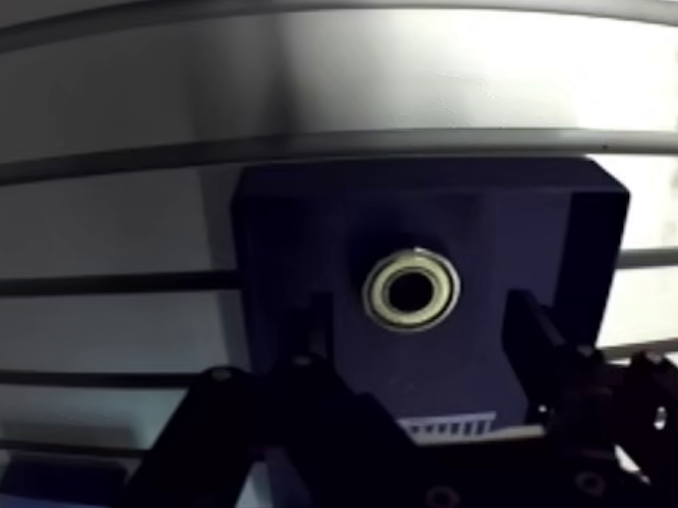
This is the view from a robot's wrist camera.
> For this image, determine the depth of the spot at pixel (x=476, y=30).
About 6.6 inches.
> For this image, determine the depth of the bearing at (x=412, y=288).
About 7.8 inches.
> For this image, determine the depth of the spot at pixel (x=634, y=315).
About 8.9 inches.
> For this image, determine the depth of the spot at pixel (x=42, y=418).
About 9.7 inches.
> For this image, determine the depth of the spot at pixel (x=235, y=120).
About 7.1 inches.
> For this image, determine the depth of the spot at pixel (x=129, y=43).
About 6.5 inches.
